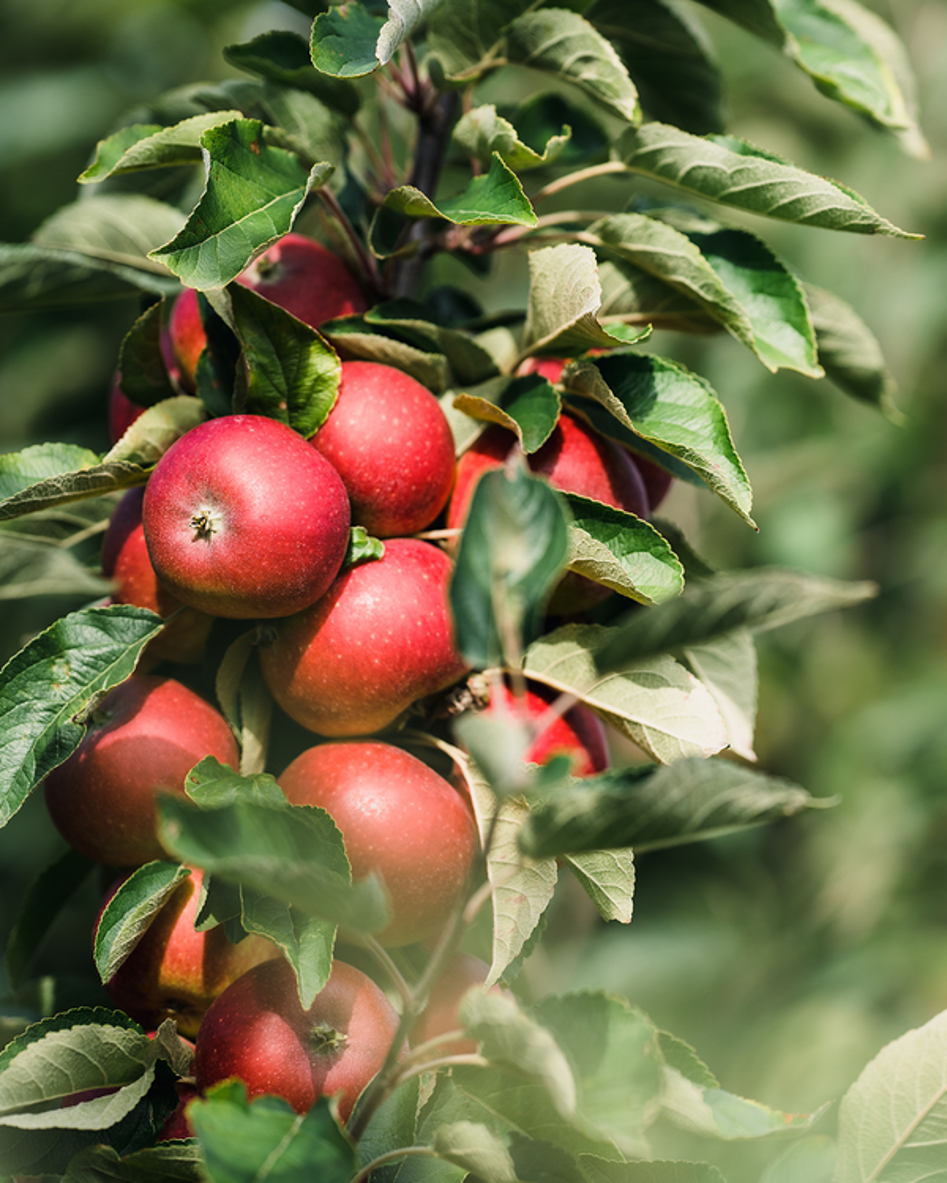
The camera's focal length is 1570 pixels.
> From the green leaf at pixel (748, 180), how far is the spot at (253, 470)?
194 mm.
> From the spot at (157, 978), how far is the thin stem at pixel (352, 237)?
260 mm.
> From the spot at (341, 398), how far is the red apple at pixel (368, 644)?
81 mm.
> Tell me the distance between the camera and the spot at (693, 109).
638 mm.
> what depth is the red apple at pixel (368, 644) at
486 mm.
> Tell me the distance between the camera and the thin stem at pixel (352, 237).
552 mm.
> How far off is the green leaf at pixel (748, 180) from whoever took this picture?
521 mm.
